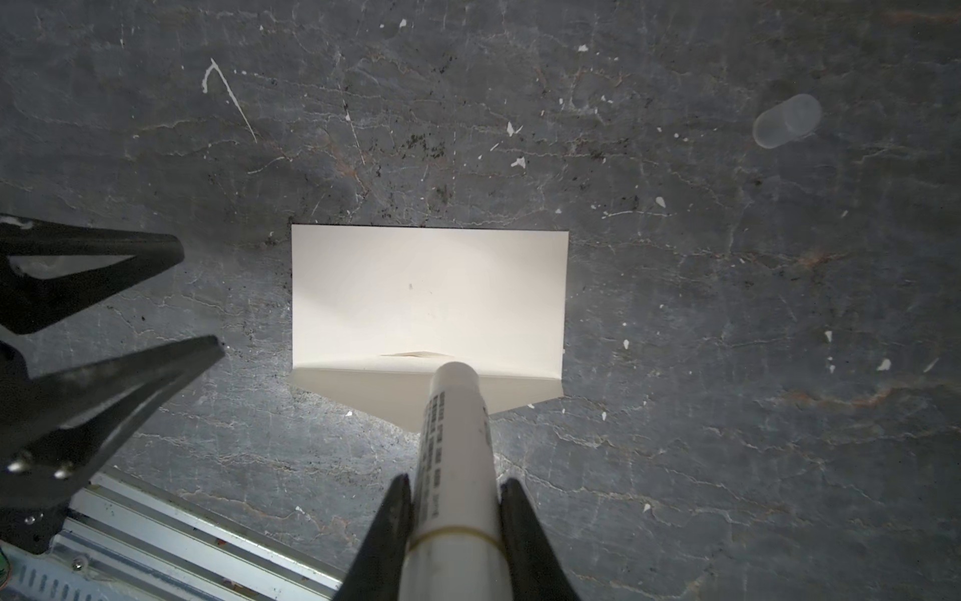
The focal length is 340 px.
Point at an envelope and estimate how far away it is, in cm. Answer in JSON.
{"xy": [408, 299], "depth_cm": 26.9}
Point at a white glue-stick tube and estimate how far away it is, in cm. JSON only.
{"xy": [455, 564], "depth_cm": 6.4}
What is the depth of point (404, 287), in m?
0.269
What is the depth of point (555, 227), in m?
0.261
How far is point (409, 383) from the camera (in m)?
0.275
